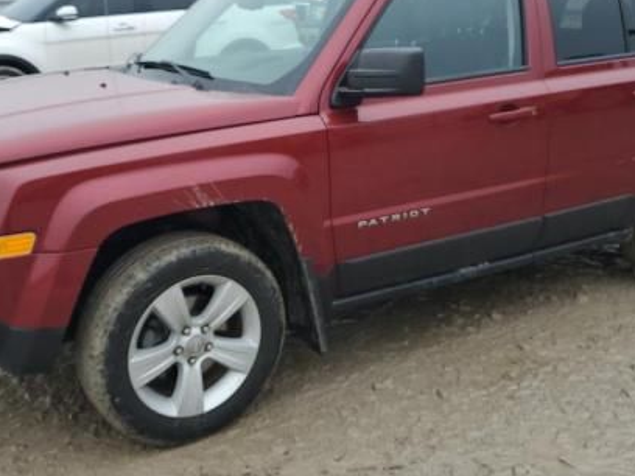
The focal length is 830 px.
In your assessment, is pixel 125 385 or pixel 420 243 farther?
pixel 420 243

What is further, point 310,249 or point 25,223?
point 310,249

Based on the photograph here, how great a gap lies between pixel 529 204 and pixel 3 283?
2397 millimetres

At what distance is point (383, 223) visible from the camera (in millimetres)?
3519

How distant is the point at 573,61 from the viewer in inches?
157

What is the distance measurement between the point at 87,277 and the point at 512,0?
7.52 feet

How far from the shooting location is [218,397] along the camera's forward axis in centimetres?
329

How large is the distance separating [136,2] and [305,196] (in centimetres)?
743

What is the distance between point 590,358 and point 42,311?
248 cm

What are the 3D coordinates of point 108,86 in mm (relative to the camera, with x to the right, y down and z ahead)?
(-913, -662, 3596)

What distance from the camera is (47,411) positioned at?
3.53m

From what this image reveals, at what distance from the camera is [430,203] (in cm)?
362

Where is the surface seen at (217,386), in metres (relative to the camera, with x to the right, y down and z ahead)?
(-0.40, 0.58, 3.32)

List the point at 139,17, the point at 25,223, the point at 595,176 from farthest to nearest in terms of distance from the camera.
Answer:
the point at 139,17 → the point at 595,176 → the point at 25,223

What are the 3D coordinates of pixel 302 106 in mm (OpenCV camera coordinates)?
(-59, -521, 3268)

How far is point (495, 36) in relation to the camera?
12.5ft

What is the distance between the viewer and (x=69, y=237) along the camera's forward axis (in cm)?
282

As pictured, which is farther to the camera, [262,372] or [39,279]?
[262,372]

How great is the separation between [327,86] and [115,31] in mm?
7025

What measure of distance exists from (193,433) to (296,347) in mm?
973

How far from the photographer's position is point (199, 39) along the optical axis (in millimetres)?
4007

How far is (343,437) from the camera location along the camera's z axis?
332cm

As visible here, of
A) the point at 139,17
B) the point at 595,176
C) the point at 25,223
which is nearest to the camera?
the point at 25,223
